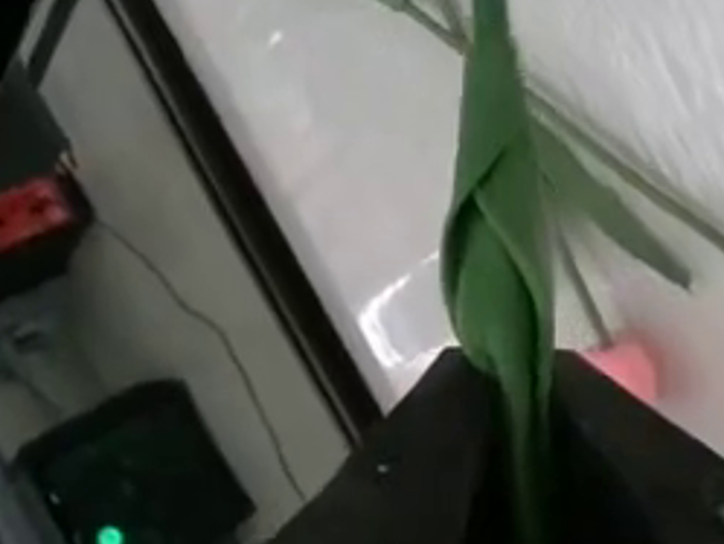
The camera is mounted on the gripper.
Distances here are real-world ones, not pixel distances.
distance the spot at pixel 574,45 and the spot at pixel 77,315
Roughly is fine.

2.82 m

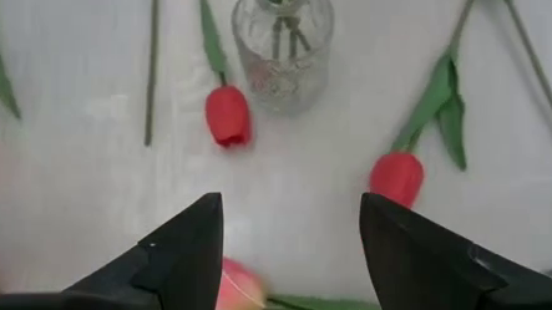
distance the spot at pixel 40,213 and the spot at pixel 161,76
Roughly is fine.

0.14 m

